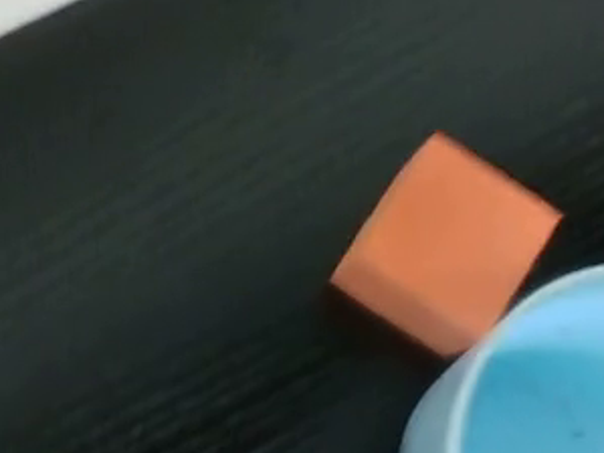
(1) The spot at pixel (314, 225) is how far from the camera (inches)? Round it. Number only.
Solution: 14
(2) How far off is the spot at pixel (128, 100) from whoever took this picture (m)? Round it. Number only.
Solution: 0.35
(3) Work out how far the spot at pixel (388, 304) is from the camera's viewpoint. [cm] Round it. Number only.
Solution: 31
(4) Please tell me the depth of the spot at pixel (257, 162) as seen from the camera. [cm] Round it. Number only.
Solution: 35
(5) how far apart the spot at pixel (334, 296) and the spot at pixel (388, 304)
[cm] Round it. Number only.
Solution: 3
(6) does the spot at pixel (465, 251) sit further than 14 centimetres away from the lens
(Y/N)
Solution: Y
